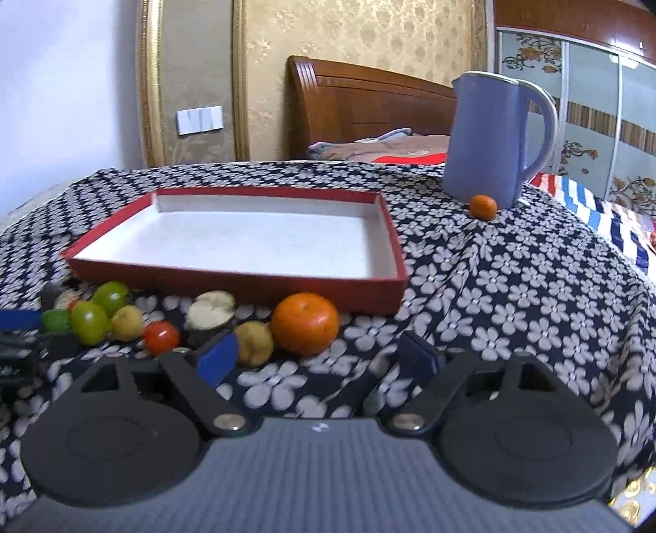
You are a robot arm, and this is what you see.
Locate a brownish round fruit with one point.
(254, 342)

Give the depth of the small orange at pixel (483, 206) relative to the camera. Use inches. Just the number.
16

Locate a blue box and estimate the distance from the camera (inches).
Not in this picture.

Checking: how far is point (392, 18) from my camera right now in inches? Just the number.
54

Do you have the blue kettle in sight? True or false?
True.

